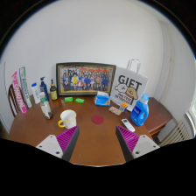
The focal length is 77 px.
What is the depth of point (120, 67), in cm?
60.5
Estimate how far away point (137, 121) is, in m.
0.501
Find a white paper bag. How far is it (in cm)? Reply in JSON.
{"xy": [129, 86], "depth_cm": 59.2}
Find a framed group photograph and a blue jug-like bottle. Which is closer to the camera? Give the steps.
Framed group photograph: at (86, 78), depth ≈ 73.0 cm
Blue jug-like bottle: at (139, 109), depth ≈ 48.7 cm
Depths: 48.7 < 73.0
Answer: blue jug-like bottle
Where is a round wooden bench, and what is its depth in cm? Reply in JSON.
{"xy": [96, 144], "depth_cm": 36.7}
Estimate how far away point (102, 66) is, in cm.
71.4
